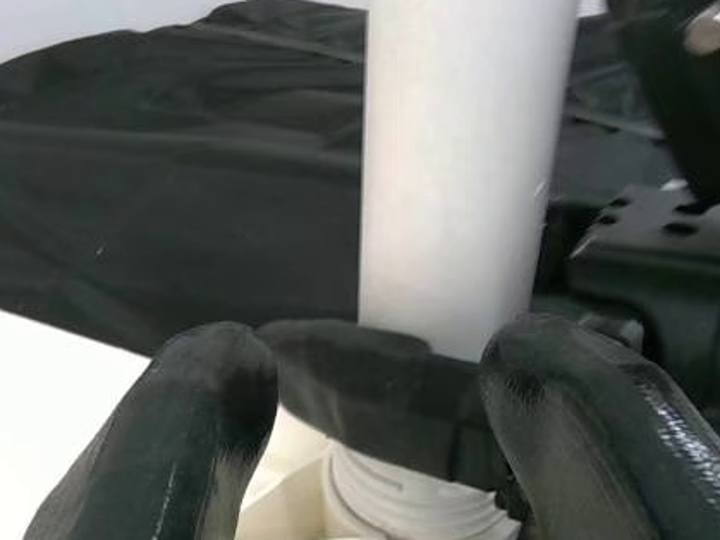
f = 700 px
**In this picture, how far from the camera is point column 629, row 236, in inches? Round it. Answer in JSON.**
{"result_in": 5}

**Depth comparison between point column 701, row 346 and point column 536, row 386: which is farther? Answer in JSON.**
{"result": "point column 701, row 346"}

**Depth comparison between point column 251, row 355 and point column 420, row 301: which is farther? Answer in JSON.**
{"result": "point column 420, row 301"}

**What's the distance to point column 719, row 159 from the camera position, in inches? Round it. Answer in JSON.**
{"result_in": 5}

